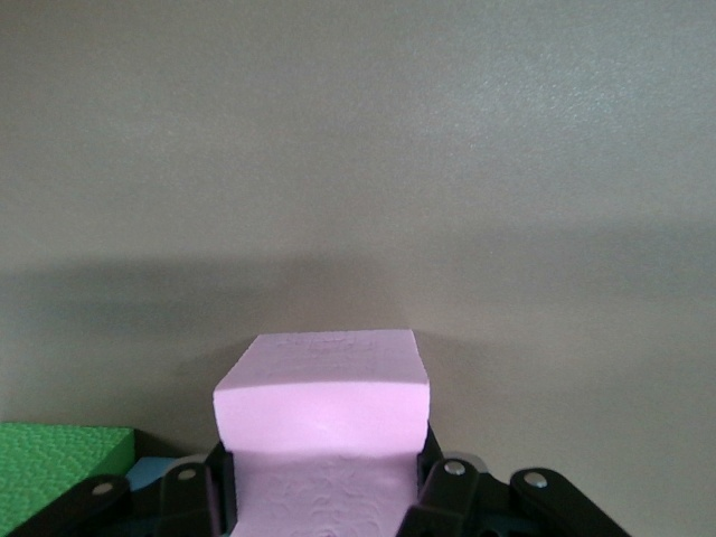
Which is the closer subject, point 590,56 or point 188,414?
point 590,56

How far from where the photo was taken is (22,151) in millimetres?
168

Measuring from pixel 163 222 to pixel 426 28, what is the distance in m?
0.124

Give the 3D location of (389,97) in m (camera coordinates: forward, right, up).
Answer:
(0.160, 0.011, 0.064)

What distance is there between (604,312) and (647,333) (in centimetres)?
2.0

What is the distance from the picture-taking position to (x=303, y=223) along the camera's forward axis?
0.555 feet

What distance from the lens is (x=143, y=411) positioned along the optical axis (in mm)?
187

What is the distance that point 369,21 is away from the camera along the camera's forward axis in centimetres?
15.6

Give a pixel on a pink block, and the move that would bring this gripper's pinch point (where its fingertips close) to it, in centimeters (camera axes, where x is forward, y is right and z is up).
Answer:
(324, 387), offset (-4.3, 0.1, 2.7)

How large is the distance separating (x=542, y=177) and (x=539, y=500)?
0.114 metres

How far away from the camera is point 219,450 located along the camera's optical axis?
0.126 meters

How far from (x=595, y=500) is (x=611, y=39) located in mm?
189

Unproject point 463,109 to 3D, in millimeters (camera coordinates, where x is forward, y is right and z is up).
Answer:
(160, 38, 60)

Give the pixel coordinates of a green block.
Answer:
(56, 470)

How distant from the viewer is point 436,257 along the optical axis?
17.0 centimetres

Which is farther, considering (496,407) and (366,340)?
(496,407)

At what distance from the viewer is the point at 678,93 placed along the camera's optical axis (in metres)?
0.158

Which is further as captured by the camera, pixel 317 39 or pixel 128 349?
pixel 128 349

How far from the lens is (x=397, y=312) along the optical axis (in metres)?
0.175
